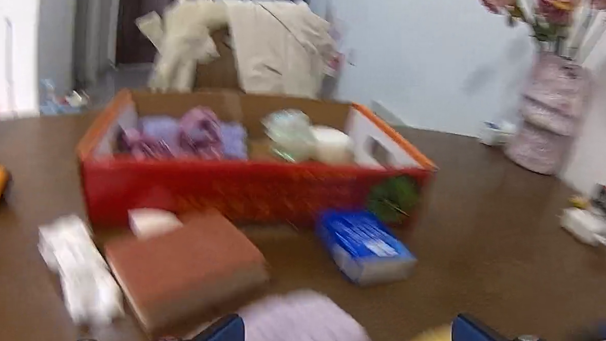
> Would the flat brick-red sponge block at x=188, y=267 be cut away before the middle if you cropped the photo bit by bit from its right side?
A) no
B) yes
A
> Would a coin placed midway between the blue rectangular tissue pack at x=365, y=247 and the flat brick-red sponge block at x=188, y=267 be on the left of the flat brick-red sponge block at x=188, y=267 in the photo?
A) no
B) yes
A
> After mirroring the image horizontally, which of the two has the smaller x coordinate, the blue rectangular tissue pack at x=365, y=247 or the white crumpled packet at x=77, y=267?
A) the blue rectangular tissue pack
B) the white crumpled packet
A
